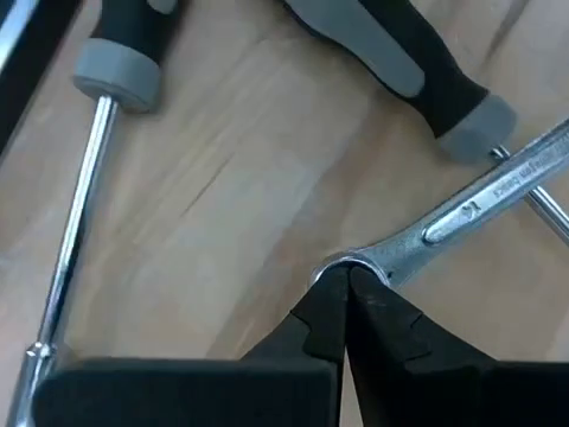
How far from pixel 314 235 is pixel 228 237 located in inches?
0.94

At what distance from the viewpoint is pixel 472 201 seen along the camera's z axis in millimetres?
99

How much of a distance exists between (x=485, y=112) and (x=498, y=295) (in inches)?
2.00

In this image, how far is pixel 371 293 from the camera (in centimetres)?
8.4

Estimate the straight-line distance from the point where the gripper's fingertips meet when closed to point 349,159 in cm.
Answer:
3.6

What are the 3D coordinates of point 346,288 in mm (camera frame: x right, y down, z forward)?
(14, 17, 87)

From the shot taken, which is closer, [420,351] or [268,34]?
[420,351]

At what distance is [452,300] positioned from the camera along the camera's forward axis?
0.102 m

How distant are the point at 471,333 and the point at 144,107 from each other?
0.110 meters

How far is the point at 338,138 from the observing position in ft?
0.363

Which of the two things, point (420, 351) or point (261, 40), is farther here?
point (261, 40)

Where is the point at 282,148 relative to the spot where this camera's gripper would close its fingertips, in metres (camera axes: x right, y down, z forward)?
(-0.019, -0.038, 0.002)

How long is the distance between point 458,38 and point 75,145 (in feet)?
0.383

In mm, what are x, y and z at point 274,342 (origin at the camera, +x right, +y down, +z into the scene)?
(-2, 21, 63)

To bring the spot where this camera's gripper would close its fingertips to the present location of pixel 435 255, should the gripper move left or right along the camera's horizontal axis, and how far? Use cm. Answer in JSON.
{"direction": "right", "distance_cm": 2.3}

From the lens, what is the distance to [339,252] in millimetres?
107

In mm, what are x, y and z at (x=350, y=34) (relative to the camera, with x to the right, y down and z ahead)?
(18, -49, 104)

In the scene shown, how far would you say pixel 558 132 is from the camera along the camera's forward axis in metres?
0.098

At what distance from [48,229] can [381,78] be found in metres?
0.101

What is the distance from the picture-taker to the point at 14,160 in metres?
0.109

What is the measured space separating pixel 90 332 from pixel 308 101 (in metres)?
0.087

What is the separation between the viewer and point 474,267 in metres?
0.103

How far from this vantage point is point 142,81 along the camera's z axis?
0.346ft
